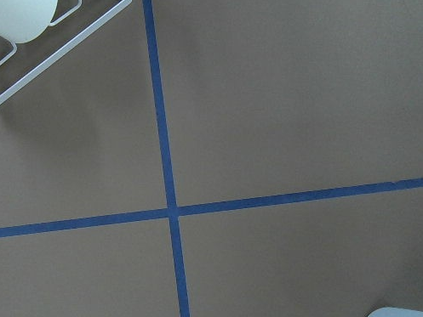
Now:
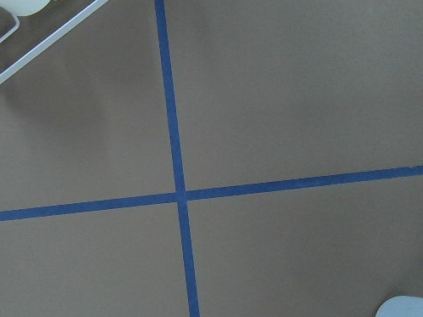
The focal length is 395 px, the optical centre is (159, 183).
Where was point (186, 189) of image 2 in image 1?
[178, 204]
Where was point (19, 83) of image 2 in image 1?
[16, 105]
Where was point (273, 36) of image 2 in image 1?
[259, 58]
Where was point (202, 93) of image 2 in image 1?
[191, 112]
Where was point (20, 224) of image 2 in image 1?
[17, 241]
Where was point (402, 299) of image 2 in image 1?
[386, 310]
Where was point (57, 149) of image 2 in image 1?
[52, 167]
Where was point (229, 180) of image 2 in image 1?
[218, 196]
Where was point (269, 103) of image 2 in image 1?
[256, 121]
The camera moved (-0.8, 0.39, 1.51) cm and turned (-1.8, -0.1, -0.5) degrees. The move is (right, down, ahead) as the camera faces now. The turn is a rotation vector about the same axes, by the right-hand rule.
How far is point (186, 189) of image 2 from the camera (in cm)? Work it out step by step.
In image 1: (178, 204)
Lens distortion: small
With the camera's turn undone = (178, 204) rotated by (1.8, 0.1, 0.5) degrees = (179, 192)
Shift in x = 179 − 186 = -7 px, too small to triangulate
Depth ≈ 40.6 cm
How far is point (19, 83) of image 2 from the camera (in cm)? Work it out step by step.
In image 1: (16, 105)
Lens distortion: small
With the camera's turn undone = (16, 105) rotated by (1.8, 0.1, 0.5) degrees = (17, 91)
Shift in y = 91 − 83 = 8 px, too small to triangulate
Depth ≈ 41.5 cm
